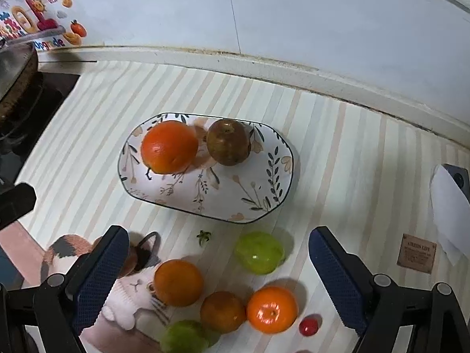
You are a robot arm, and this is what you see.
1 inch wide hole, the brownish apple pass or not -> no
Need depth of the brownish apple from the camera. Round it. Say it as you would aloud. -> thirteen inches
How much is the distance from the patterned oval plate seen at column 259, row 205 to the brownish apple seen at column 228, row 141? Round it. Say it as you would aloud. -> four inches
